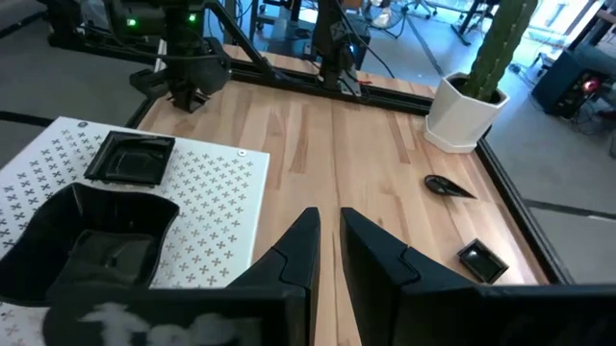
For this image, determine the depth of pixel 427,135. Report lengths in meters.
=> approximately 0.729 m
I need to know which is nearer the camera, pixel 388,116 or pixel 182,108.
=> pixel 182,108
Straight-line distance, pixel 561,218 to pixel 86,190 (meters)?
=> approximately 2.544 m
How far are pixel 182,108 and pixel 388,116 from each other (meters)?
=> approximately 0.475 m
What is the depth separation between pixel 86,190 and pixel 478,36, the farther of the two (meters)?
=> approximately 4.158 m
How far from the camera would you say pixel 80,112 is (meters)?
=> approximately 1.836 m
